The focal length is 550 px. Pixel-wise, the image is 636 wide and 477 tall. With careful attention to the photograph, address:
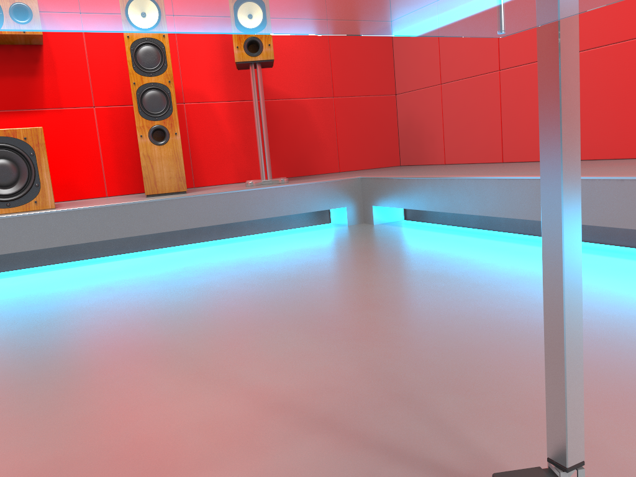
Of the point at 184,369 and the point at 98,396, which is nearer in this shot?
the point at 98,396

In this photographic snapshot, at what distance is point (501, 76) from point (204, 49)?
172cm

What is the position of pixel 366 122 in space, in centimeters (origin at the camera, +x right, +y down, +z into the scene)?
(33, -80, 381)

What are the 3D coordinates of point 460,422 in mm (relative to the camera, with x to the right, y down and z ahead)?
(203, 261, 783)

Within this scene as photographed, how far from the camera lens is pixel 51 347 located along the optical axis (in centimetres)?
129

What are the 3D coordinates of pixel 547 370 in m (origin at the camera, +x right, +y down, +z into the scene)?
(0.22, 0.13, 0.53)

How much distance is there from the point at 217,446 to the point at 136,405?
0.75 ft

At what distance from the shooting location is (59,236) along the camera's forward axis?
7.59ft

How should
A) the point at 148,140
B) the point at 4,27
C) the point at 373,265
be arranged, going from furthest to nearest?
the point at 148,140 → the point at 373,265 → the point at 4,27

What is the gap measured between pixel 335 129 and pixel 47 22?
3.48 metres

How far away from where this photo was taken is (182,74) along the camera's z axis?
324 cm

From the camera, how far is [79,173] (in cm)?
305

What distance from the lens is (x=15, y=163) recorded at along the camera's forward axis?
2387 millimetres

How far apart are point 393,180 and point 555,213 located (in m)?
2.17

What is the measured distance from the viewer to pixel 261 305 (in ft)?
4.89

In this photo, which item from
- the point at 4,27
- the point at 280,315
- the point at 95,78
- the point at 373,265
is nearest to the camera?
the point at 4,27

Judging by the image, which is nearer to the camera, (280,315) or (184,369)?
(184,369)

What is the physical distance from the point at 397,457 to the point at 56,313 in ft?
4.06

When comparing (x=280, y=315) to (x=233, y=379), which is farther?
(x=280, y=315)

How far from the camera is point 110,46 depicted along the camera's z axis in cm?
305

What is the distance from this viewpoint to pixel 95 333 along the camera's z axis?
137 cm

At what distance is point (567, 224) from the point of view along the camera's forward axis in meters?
0.49

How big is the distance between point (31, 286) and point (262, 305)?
3.48 ft
